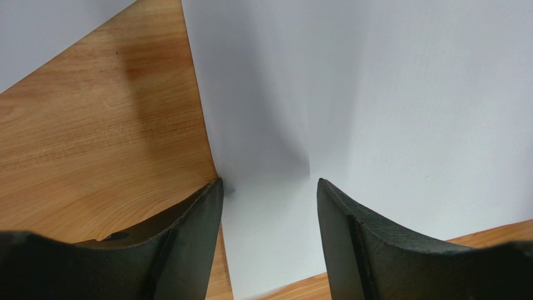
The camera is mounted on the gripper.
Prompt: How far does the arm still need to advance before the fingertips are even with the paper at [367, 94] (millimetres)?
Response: Looks like 41 mm.

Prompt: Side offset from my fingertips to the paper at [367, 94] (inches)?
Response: Probably 2.2 in to the right.

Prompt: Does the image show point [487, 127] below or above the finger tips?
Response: In the image, point [487, 127] is above the finger tips.

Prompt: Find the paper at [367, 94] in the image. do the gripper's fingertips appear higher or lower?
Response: The gripper's fingertips are lower in the image.

